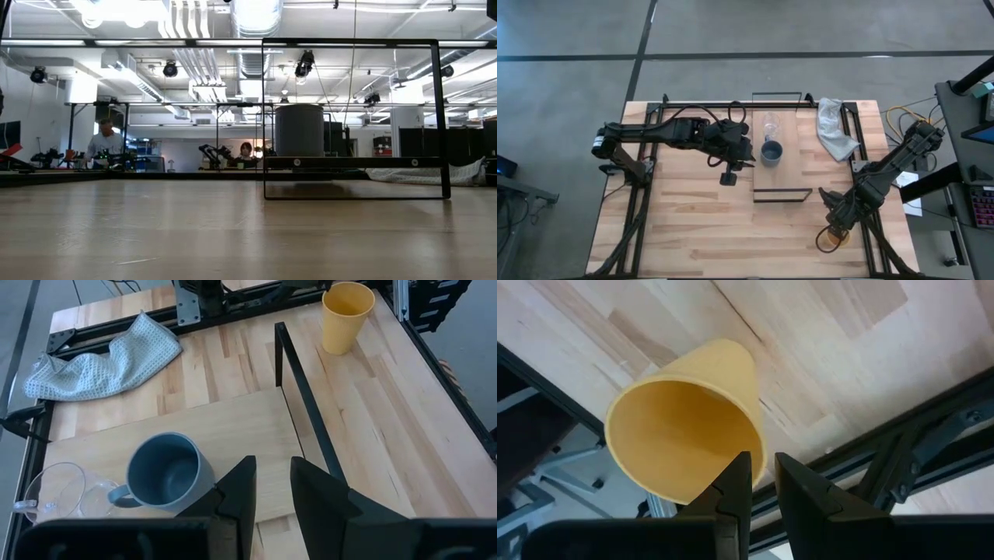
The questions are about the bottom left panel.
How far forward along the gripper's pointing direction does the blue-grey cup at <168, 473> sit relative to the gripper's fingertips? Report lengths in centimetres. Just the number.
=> 20.9
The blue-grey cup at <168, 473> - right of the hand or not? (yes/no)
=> no
